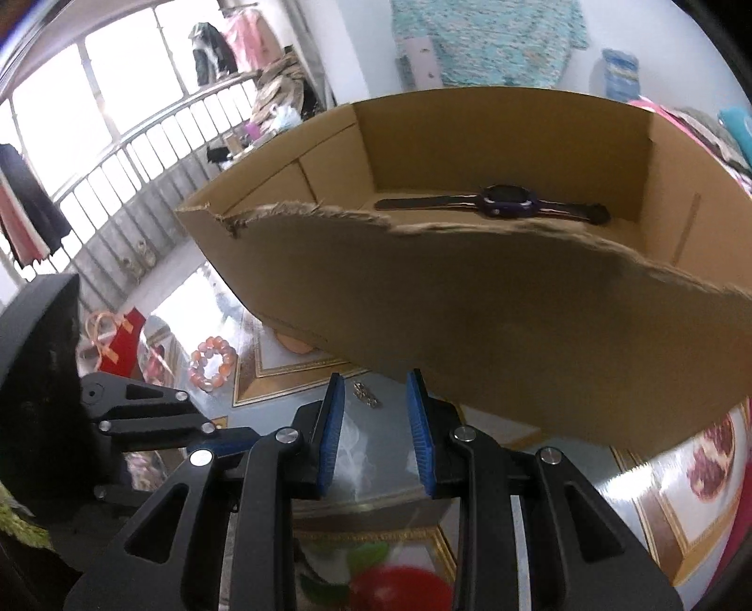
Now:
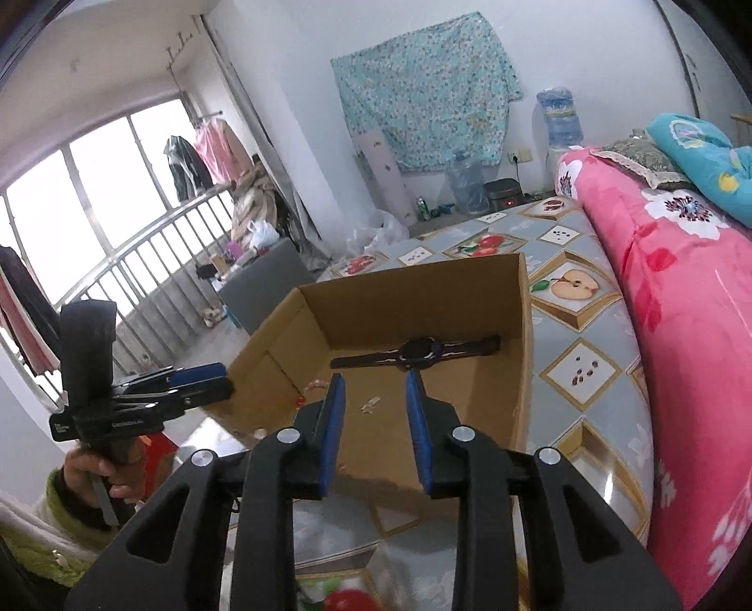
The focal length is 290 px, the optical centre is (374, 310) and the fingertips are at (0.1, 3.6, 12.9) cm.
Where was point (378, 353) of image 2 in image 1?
[448, 196]
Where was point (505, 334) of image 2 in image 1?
[613, 209]
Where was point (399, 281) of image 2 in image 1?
[487, 108]
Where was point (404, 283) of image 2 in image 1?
[494, 111]
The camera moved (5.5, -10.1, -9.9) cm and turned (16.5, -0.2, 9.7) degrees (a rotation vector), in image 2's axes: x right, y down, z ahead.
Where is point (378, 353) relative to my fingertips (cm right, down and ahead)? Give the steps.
Same point in image 1: (448, 196)
Lens distortion: too large to triangulate
Estimated depth: about 38.6 cm
Right of the camera = (x - centre x) * depth / focal length = (378 - 374) * 38.6 / 290 = 0.5 cm
Down from the camera = (y - centre y) * depth / focal length = (353 - 310) * 38.6 / 290 = 5.7 cm
From the fingertips = (right, down, depth) - fingertips = (0.5, 5.7, 38.6) - (0.1, 3.6, 12.9) = (0.4, 2.1, 25.7) cm
Between the fingers? no
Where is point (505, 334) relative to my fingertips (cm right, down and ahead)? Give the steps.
Same point in image 1: (613, 209)
Lens distortion: too large to triangulate
Estimated depth: about 31.0 cm
Right of the camera: about 15.1 cm
Down from the camera: about 2.7 cm
From the fingertips = (right, down, depth) - fingertips = (15.1, 2.7, 31.0) - (0.1, 3.6, 12.9) = (15.0, -0.9, 18.1) cm
Between the fingers? no
